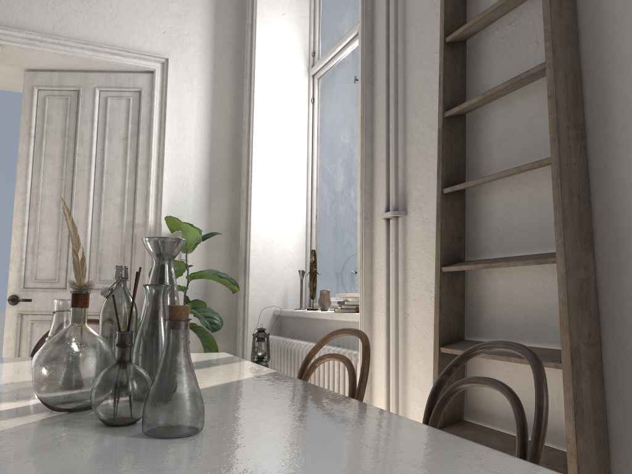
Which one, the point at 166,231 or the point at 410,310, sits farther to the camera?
the point at 166,231

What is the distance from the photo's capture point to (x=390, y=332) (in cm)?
224

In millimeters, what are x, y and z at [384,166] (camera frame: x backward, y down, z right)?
(-2360, -322, 294)

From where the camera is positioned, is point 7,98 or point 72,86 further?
point 7,98

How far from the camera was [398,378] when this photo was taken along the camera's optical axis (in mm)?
2111

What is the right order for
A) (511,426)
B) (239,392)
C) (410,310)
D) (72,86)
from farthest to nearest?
(72,86), (410,310), (511,426), (239,392)

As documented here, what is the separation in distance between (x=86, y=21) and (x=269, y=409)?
13.2 feet

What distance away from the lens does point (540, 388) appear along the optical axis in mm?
1054

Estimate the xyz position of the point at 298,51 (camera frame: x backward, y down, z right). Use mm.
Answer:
(-4481, -1557, -144)

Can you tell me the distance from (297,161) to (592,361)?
3311 millimetres

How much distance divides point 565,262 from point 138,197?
11.7 ft

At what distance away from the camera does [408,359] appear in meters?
2.10

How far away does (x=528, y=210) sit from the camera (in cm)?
158

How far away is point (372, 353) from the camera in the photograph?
7.75 ft

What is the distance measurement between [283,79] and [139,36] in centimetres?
118

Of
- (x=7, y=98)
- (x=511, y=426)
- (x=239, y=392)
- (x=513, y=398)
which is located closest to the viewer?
(x=513, y=398)

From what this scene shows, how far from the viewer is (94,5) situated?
4224 mm

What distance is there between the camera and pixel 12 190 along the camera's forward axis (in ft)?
131

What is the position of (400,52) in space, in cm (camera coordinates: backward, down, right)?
(-229, -79, 35)

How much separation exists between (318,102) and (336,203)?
37.7 inches

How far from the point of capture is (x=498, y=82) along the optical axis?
1.73 metres

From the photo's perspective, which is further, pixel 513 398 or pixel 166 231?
pixel 166 231

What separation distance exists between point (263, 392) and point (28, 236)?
3.60 metres
